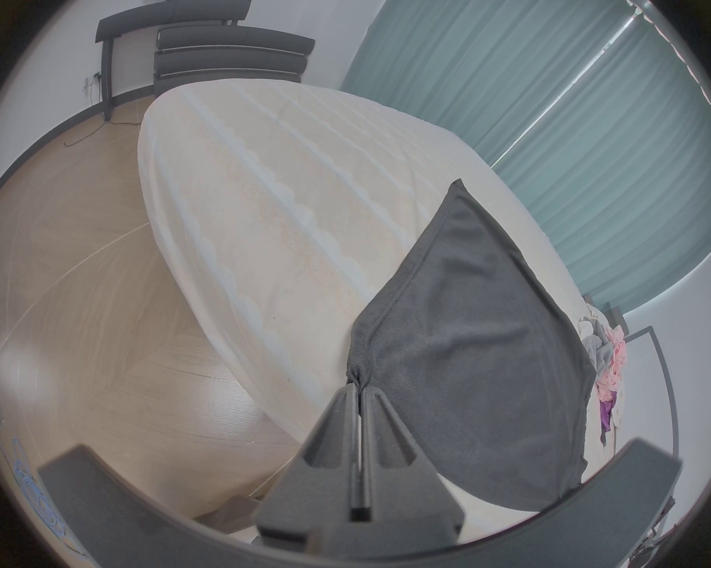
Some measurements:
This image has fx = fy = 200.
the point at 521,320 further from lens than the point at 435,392 yep
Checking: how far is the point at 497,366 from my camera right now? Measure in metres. 0.163 metres
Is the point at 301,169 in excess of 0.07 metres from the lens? yep
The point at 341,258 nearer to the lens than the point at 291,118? yep
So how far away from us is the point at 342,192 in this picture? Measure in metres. 0.182 metres
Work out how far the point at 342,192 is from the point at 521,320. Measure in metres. 0.271 metres
